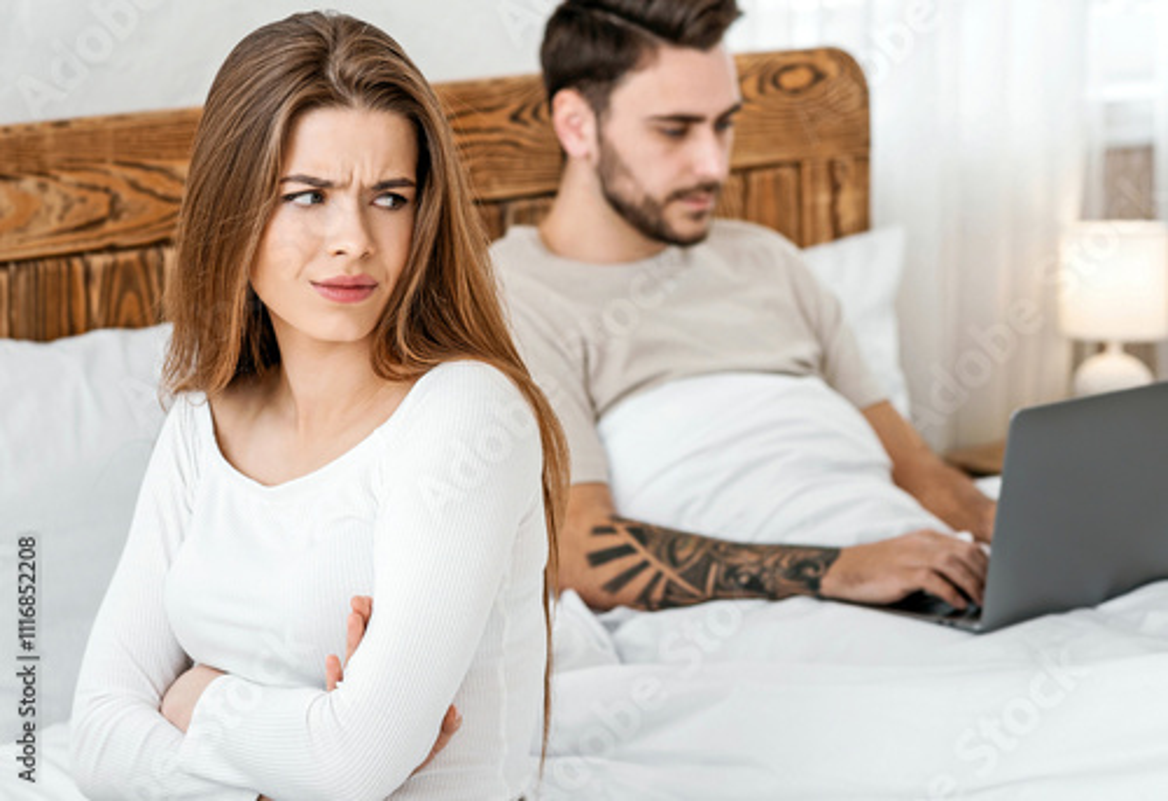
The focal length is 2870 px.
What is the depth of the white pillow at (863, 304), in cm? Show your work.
Opposite edges: (856, 234), (909, 418)
True span ≈ 28.5 cm
Span in the image = √((909 − 856)² + (418 − 234)²) = 191 px
Depth = focal length × true span ÷ span in the image = 2870 × 28.5 ÷ 191 = 428.2 cm
